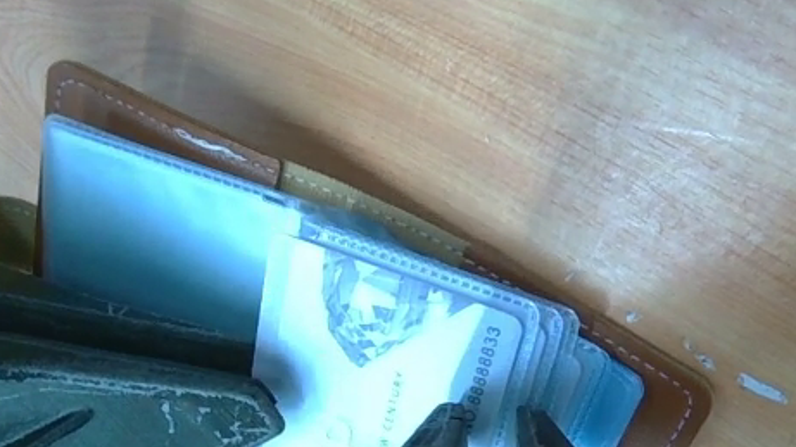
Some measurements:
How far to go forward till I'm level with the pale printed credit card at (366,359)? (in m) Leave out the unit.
0.012

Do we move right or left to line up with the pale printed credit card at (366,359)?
left

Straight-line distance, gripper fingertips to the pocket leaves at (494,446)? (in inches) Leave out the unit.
0.3

